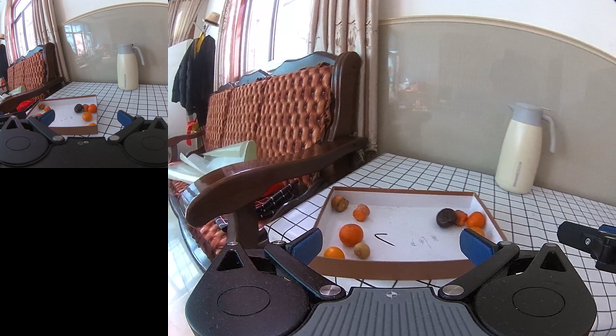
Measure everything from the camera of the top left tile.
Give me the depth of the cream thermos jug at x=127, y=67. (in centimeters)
Around 47.8 cm.
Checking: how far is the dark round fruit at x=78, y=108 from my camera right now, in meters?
Roughly 0.407 m from the viewpoint.
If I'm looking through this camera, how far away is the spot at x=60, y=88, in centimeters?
Close to 88.5 cm.
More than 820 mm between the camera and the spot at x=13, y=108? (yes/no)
No.
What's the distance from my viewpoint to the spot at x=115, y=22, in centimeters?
Estimated at 52.9 cm.
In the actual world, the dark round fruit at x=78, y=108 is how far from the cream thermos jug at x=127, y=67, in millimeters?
Roughly 332 mm in a straight line.
